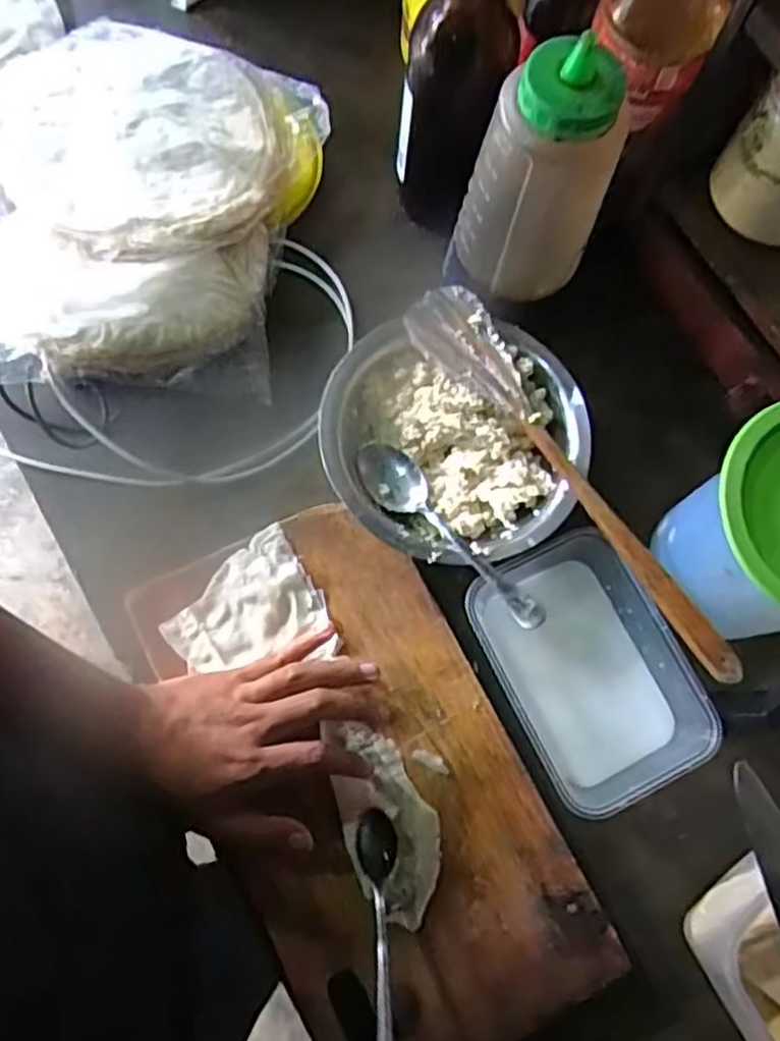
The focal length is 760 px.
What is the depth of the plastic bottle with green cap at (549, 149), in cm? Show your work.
Edge pixels: (589, 30), (494, 299)
Real size parallel to the image plane ≈ 18.1 cm
Size in pixels = √((589 − 494)² + (299 − 30)²) = 285 px
Distance from the camera = focal length × real size ÷ size in pixels = 760 × 18.1 ÷ 285 = 48.3 cm
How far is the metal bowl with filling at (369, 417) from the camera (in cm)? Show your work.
Edge pixels: (317, 441), (591, 441)
Real size parallel to the image plane ≈ 19.6 cm
Size in pixels = 591 − 317 = 274 px
Distance from the camera = focal length × real size ÷ size in pixels = 760 × 19.6 ÷ 274 = 54.4 cm
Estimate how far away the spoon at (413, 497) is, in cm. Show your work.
Edge pixels: (359, 449), (538, 627)
Real size parallel to the image plane ≈ 17.2 cm
Size in pixels = √((538 − 359)² + (627 − 449)²) = 252 px
Distance from the camera = focal length × real size ÷ size in pixels = 760 × 17.2 ÷ 252 = 51.9 cm
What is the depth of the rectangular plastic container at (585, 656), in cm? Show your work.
Edge pixels: (532, 552), (657, 791)
Real size parallel to the image plane ≈ 18.5 cm
Size in pixels = √((657 − 532)² + (791 − 552)²) = 270 px
Distance from the camera = focal length × real size ÷ size in pixels = 760 × 18.5 ÷ 270 = 52.1 cm
